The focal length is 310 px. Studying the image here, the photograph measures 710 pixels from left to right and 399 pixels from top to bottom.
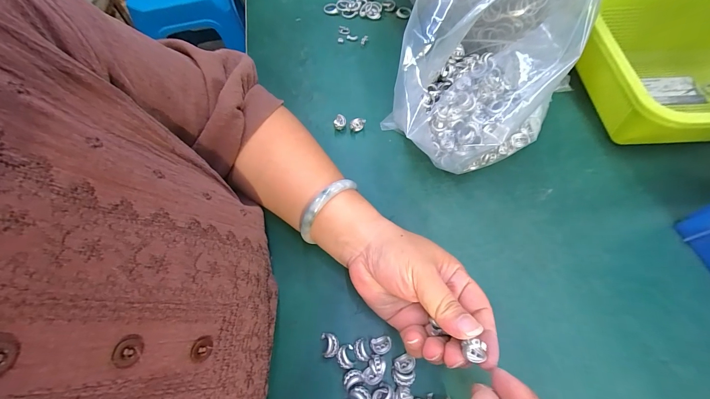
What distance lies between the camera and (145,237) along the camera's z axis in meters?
0.165

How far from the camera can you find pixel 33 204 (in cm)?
13.4

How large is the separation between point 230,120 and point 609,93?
0.386 meters

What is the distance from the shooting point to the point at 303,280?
0.288 m

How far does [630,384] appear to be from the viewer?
249 mm

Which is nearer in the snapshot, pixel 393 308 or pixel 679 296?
pixel 393 308

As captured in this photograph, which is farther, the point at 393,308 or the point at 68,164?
the point at 393,308

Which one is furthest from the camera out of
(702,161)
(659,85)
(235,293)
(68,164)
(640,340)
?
(659,85)

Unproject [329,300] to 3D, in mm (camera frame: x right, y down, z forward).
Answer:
(-23, 94, 283)

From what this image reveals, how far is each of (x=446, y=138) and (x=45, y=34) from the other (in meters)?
0.285

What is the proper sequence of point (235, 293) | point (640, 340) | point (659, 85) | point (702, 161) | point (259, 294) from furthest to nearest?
1. point (659, 85)
2. point (702, 161)
3. point (640, 340)
4. point (259, 294)
5. point (235, 293)

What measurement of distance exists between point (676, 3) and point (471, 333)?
1.495ft

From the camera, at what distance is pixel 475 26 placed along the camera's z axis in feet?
1.113

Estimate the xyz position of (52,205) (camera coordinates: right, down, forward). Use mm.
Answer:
(-138, 3, 139)

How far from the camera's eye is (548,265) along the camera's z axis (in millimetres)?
291

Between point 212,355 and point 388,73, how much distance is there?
35.9 cm

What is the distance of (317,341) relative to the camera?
266 mm

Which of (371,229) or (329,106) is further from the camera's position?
(329,106)

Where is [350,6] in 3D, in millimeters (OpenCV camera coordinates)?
(-7, -288, 454)

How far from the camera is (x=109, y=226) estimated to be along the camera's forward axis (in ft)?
0.508

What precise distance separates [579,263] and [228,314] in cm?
31.1

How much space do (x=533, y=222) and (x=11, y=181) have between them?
0.376 m

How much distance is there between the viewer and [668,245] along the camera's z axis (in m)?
0.298
